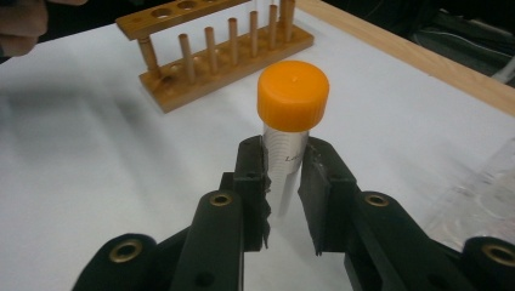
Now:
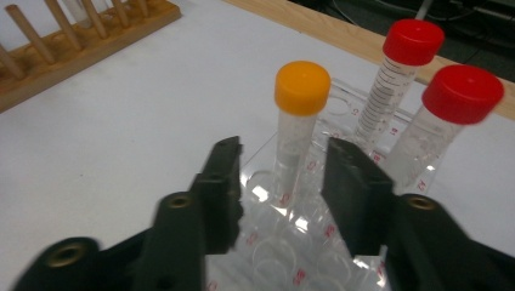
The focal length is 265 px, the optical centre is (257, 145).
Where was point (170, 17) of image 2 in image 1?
[304, 44]
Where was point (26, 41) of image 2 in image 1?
[184, 51]
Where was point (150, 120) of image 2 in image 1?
hidden
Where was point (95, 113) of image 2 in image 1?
[248, 123]
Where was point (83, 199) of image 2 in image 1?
hidden
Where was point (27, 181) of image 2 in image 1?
[201, 173]
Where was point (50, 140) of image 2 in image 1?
[214, 140]
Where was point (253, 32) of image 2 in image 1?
[382, 68]
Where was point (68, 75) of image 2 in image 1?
[222, 85]
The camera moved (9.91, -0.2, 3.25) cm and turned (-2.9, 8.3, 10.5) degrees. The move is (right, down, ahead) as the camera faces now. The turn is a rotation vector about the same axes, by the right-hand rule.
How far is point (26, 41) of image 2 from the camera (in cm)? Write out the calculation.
Same point in image 1: (184, 51)
Lens distortion: small
Corrected for the turn = (184, 51) rotated by (2.9, -8.3, -10.5) degrees = (120, 50)
Disparity in x = 120 - 26 = 94 px
Pixels from centre = 120 - 257 = -137 px
Depth = (focal length * move right - pixels from centre * move ahead) / disparity = (265 * 9.91 - (-137) * 3.25) / 94 = (2626.15 - (-445.25)) / 94 = 3071.4 / 94 = 32.7 cm
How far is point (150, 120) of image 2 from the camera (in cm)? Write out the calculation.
Same point in image 1: hidden, so can't triangulate
Depth: about 24.6 cm
